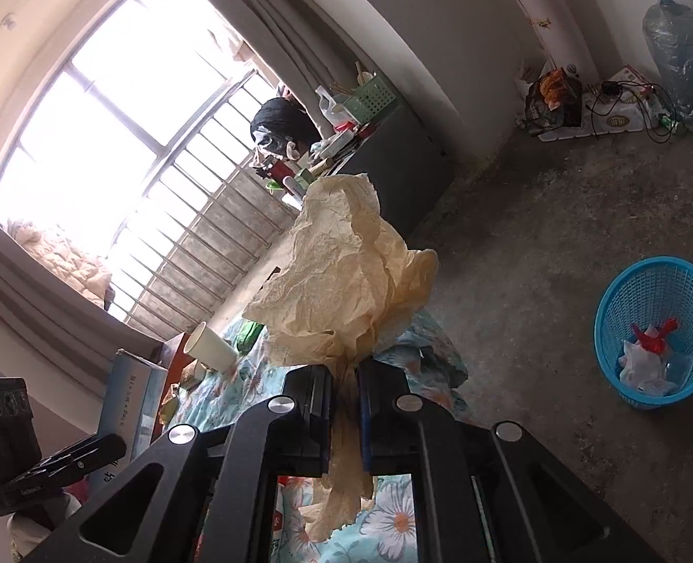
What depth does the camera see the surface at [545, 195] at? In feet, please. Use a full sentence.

In this image, the depth of the surface at [545, 195] is roughly 3.0 feet.

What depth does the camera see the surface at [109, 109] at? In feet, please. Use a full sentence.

In this image, the depth of the surface at [109, 109] is roughly 5.8 feet.

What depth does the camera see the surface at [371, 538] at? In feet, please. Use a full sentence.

In this image, the depth of the surface at [371, 538] is roughly 0.7 feet.

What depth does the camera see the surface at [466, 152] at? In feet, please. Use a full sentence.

In this image, the depth of the surface at [466, 152] is roughly 4.2 feet.

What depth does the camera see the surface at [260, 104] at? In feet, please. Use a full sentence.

In this image, the depth of the surface at [260, 104] is roughly 6.8 feet.

